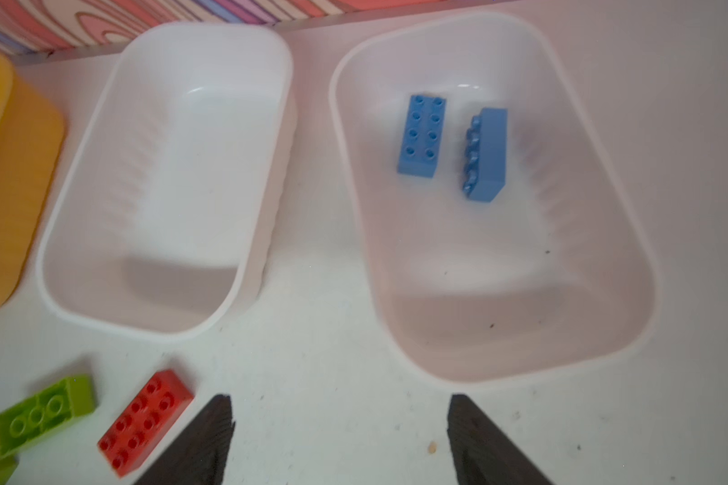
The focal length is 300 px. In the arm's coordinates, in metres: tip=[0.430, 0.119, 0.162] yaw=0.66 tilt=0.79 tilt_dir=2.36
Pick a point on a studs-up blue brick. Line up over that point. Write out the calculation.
Studs-up blue brick: at (423, 129)
Where the gripper would land: (358, 369)
Gap right in the picture: about 0.062 m
Gap up in the picture: about 0.180 m
Picture right, in the arm's axes = (cos(yaw), sin(yaw)) = (cos(0.66), sin(0.66)) = (0.790, 0.613)
Picture up, in the arm's axes = (-sin(yaw), cos(yaw)) = (-0.613, 0.790)
Move = gap right * picture right + gap up * picture up = 0.062 * (0.790, 0.613) + 0.180 * (-0.613, 0.790) = (-0.061, 0.180) m
New position = tip + move = (0.430, 0.119) + (-0.061, 0.180) = (0.369, 0.299) m
Length of the move = sqrt((-0.061)^2 + 0.180^2) = 0.190 m
Lined up already (within 0.02 m)? 0.190 >= 0.02, so no
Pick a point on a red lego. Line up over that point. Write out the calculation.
Red lego: at (127, 444)
Where the gripper would land: (358, 369)
Gap right in the picture: about -0.170 m
Gap up in the picture: about -0.046 m
Picture right, in the arm's axes = (cos(yaw), sin(yaw)) = (cos(0.66), sin(0.66)) = (0.790, 0.613)
Picture up, in the arm's axes = (-sin(yaw), cos(yaw)) = (-0.613, 0.790)
Move = gap right * picture right + gap up * picture up = -0.170 * (0.790, 0.613) + (-0.046) * (-0.613, 0.790) = (-0.106, -0.141) m
New position = tip + move = (0.430, 0.119) + (-0.106, -0.141) = (0.324, -0.022) m
Length of the move = sqrt((-0.106)^2 + (-0.141)^2) = 0.176 m
Lined up already (within 0.02 m)? 0.176 >= 0.02, so no
